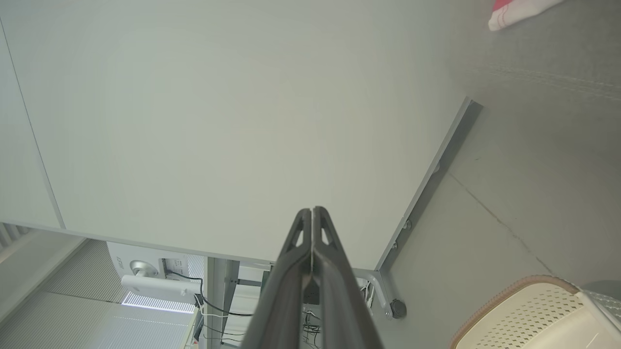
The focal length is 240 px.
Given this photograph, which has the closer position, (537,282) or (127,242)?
(537,282)

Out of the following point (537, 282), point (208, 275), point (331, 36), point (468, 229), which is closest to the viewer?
point (537, 282)

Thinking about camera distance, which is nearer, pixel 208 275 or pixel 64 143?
pixel 64 143

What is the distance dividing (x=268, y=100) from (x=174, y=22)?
264 mm

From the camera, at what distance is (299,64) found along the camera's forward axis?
0.585 metres

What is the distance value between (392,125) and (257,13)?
43.7 centimetres

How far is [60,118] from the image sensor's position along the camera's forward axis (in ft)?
2.022

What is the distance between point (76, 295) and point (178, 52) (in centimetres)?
290.5

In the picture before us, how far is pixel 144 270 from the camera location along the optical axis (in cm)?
125.8

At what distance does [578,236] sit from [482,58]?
15.48 inches

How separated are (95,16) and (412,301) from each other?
1195mm

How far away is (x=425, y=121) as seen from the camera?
26.39 inches

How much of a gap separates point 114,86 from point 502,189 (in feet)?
3.276

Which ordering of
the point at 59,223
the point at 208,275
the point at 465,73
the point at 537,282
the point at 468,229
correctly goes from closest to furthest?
1. the point at 465,73
2. the point at 537,282
3. the point at 468,229
4. the point at 59,223
5. the point at 208,275

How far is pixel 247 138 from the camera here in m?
0.673

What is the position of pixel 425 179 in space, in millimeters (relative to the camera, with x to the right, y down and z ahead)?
(368, -50, 763)

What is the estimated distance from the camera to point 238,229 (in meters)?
0.835

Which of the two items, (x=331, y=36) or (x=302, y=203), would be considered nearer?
(x=331, y=36)

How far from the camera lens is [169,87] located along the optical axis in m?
0.597

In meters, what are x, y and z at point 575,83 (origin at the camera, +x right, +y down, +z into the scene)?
(0.191, -0.081, 0.161)

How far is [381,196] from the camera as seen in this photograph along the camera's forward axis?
79.1 centimetres

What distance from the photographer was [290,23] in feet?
1.775

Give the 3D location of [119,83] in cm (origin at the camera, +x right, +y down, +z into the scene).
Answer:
(-48.4, -28.2, 58.5)
